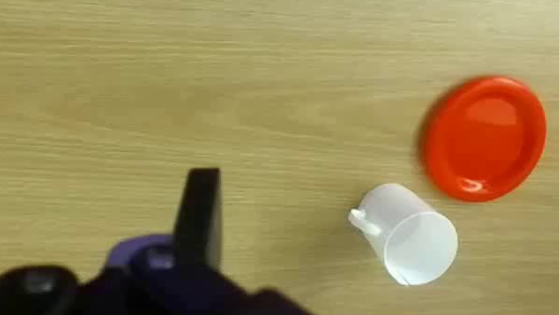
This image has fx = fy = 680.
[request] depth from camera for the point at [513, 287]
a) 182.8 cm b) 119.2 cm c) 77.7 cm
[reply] c)
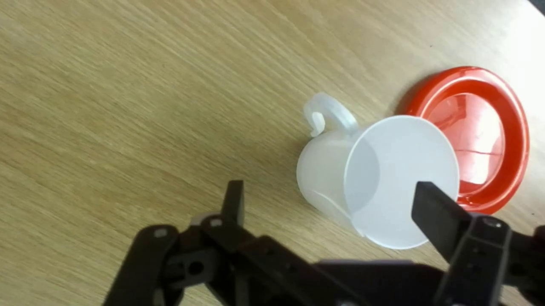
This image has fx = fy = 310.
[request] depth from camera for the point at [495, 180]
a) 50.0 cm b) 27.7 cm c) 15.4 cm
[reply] b)
